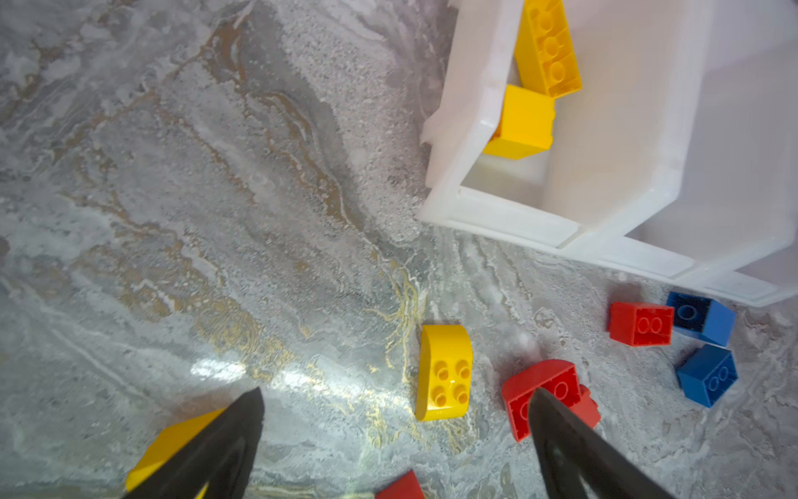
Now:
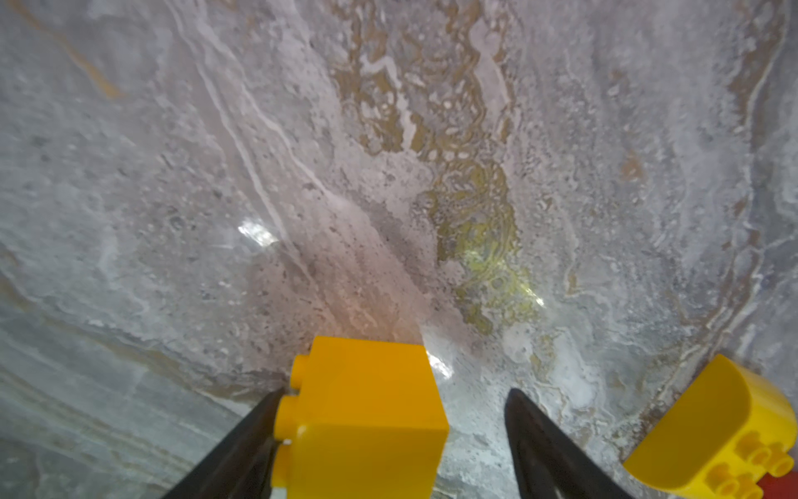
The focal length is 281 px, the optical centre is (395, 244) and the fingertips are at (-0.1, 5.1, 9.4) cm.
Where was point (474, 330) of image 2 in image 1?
[262, 380]
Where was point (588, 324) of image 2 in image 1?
[331, 346]
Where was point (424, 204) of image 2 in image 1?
[196, 331]
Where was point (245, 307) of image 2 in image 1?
[113, 431]
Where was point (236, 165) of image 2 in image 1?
[81, 360]
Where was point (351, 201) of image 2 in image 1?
[154, 348]
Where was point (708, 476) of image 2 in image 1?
[433, 397]
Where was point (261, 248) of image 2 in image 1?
[111, 395]
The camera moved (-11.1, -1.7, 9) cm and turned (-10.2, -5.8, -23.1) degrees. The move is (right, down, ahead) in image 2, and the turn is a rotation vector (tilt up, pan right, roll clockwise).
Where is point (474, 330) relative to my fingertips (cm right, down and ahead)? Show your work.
Match in image 1: (262, 380)
Lens distortion: small
Corrected for the turn = (262, 380) rotated by (10.2, 5.8, 23.1) degrees = (272, 269)
Shift in x = 272 - 474 = -202 px
Pixels from centre = 272 - 395 = -123 px
Depth = (focal length · move right - pixels from centre · move ahead) / shift = (281 · (-11.1) - (-123) · 9) / (-202) = (-3119.1 - (-1107)) / (-202) = -2012.1 / (-202) = 10.0 cm
Right of the camera ≈ 2.8 cm
Down from the camera ≈ 2.8 cm
Offset = (right, down, depth) - fingertips = (2.8, 2.8, 10.0) - (-0.1, 5.1, 9.4) = (2.9, -2.3, 0.6) cm
Would the fingertips close on that exact spot? maybe
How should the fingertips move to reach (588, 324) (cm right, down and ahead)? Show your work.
Match in image 1: (331, 346)
Lens distortion: small
Corrected for the turn = (331, 346) rotated by (10.2, 5.8, 23.1) degrees = (339, 267)
Shift in x = 339 - 588 = -249 px
Pixels from centre = 339 - 395 = -56 px
Depth = (focal length · move right - pixels from centre · move ahead) / shift = (281 · (-11.1) - (-56) · 9) / (-249) = (-3119.1 - (-504)) / (-249) = -2615.1 / (-249) = 10.5 cm
Right of the camera ≈ 7.2 cm
Down from the camera ≈ 2.8 cm
Offset = (right, down, depth) - fingertips = (7.2, 2.8, 10.5) - (-0.1, 5.1, 9.4) = (7.3, -2.3, 1.1) cm
Would the fingertips close on that exact spot? no
